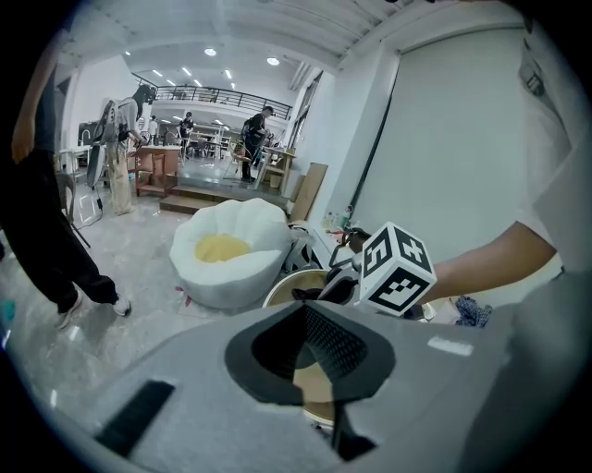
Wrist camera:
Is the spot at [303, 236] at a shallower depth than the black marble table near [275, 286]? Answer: I can't answer that: there isn't a black marble table in the photo.
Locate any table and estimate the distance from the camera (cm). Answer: [288, 282], 56.9 cm
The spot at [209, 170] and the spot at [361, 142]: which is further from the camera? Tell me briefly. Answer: The spot at [209, 170] sits farther back.
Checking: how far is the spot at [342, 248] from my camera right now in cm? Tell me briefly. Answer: Close to 113.3 cm.
